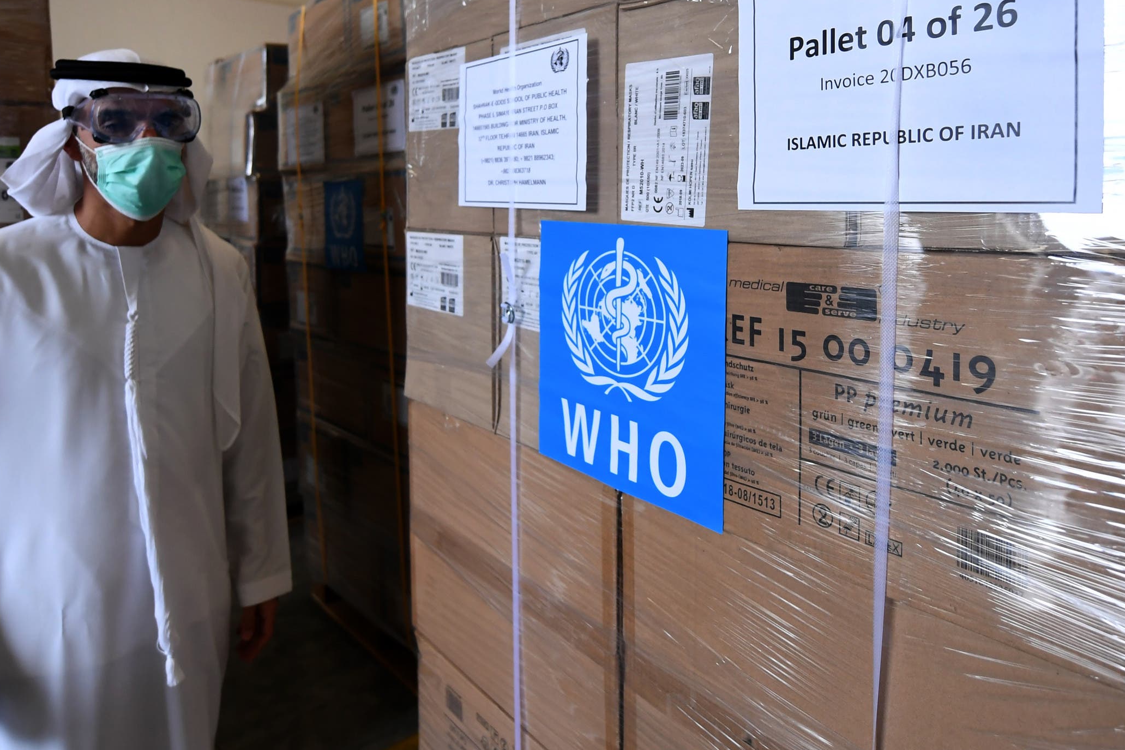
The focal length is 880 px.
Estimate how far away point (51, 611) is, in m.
1.298
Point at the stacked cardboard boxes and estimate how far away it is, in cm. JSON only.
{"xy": [349, 288], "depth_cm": 215.0}
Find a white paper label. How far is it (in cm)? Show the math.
Location: (950, 76)
Edge pixels: (743, 123), (1100, 36)
Size in pixels = √((1100 − 743)² + (123 − 36)²) = 367 px
Physical size ≈ 27.4 cm
Distance = focal length × physical size ÷ size in pixels = 880 × 27.4 ÷ 367 = 65.7 cm
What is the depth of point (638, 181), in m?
0.878
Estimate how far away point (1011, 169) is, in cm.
62.8
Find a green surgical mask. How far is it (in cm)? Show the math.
Location: (137, 175)
Edge pixels: (84, 169), (184, 178)
Size in pixels = √((184 − 84)² + (178 − 169)²) = 100 px
Physical size ≈ 15.4 cm
Distance = focal length × physical size ÷ size in pixels = 880 × 15.4 ÷ 100 = 135.5 cm
